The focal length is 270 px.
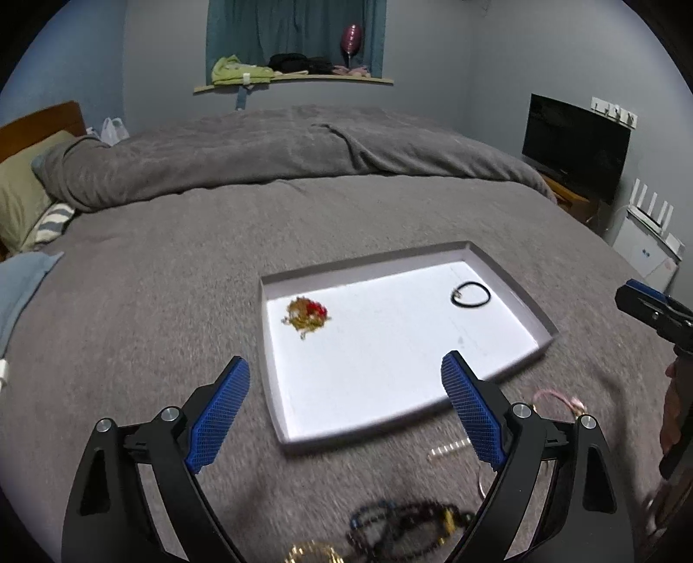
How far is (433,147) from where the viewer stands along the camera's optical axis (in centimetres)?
66.3

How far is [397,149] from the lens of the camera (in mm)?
646

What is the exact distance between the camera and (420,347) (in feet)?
0.848

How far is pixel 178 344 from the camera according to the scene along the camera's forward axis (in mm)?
246

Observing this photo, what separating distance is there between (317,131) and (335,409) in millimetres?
710

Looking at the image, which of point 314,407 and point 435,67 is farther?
point 435,67

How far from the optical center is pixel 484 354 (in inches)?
9.69

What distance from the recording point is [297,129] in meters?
0.688

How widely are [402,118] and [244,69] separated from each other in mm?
1368

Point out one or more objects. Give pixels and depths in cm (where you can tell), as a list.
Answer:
- black cord bracelet [470, 295]
- shallow white tray [390, 339]: 26.6 cm
- dark bead strand [403, 526]

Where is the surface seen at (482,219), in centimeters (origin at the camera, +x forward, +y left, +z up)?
(48.9, -28.0, 13.7)

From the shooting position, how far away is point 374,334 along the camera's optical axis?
27.1 cm

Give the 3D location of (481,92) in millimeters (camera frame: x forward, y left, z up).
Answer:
(1606, -1144, 1651)

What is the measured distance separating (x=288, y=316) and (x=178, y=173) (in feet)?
1.882

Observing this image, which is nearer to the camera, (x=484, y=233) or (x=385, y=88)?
(x=484, y=233)

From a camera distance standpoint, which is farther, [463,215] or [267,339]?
[463,215]

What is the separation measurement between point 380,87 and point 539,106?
4.287 ft

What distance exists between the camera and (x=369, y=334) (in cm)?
27.1
